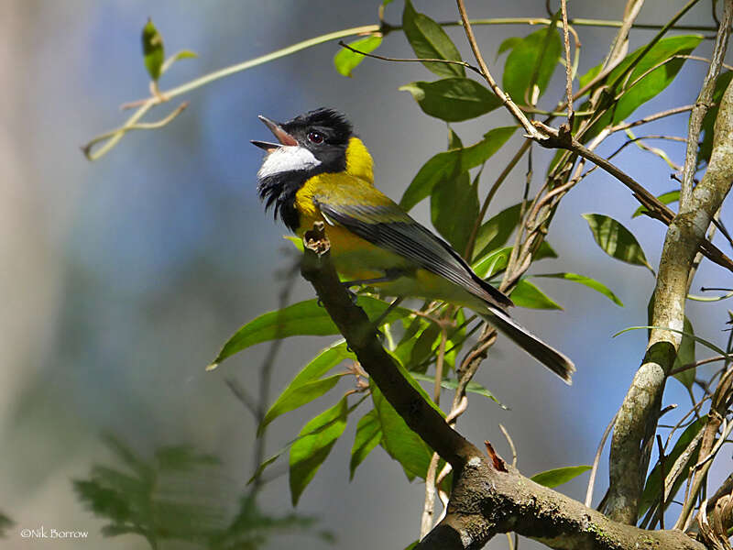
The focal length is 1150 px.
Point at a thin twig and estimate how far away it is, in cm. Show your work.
Pixel: (411, 59)
Endpoints: (338, 44), (479, 70)
Size in the image = sqrt((479 - 338)^2 + (70 - 44)^2) = 143 px
True size: about 5.4 cm
Depth = focal length * true size / size in the image = 1150 * 5.4 / 143 = 43.4 cm
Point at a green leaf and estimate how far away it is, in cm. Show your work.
Pixel: (298, 324)
Endpoints: (206, 368), (410, 311)
Size in the image = sqrt((410 - 206)^2 + (368 - 311)^2) = 212 px
True size: about 7.8 cm
Depth = focal length * true size / size in the image = 1150 * 7.8 / 212 = 42.3 cm
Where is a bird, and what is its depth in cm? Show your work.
Pixel: (373, 225)
Endpoints: (260, 118), (571, 382)
Size in the image = sqrt((571 - 260)^2 + (382 - 118)^2) = 408 px
True size: about 17.3 cm
Depth = focal length * true size / size in the image = 1150 * 17.3 / 408 = 48.8 cm
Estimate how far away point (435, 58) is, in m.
0.489
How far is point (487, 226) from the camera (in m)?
0.489
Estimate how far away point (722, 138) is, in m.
0.423
